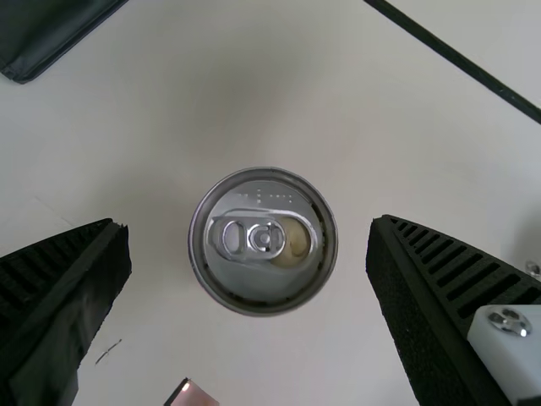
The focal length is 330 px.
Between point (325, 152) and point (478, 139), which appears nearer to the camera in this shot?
point (325, 152)

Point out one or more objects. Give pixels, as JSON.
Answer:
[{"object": "purple can", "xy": [263, 241]}]

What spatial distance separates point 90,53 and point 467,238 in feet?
1.209

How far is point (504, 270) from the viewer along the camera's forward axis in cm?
8.0

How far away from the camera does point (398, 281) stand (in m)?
0.091

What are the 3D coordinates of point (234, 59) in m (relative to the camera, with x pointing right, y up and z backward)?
(-0.033, 0.125, -0.298)

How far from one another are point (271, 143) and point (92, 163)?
0.146 m

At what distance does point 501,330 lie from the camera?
0.201 ft

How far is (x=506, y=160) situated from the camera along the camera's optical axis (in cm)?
31.6

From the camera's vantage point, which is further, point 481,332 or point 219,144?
point 219,144

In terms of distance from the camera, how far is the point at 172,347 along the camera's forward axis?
0.241m

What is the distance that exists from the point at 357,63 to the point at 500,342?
0.301 metres

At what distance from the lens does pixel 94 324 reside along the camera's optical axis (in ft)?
0.293

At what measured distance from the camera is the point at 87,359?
23.2 cm

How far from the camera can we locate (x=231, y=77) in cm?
29.4

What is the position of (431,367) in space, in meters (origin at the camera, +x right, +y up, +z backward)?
(0.035, -0.037, -0.071)

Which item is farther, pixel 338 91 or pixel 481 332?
pixel 338 91

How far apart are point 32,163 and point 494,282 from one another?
0.987 feet
